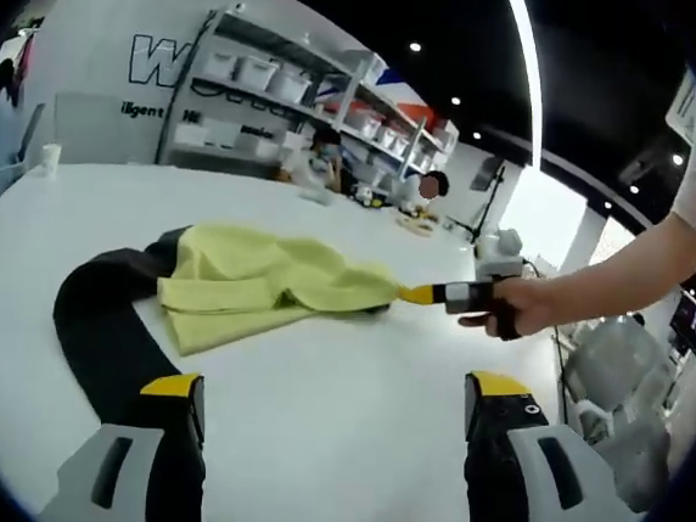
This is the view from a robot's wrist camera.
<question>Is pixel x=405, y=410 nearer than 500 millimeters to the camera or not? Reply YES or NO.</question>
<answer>YES.</answer>
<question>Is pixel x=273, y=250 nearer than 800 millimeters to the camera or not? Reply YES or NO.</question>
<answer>YES.</answer>
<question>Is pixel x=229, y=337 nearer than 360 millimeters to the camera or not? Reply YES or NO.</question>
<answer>YES.</answer>
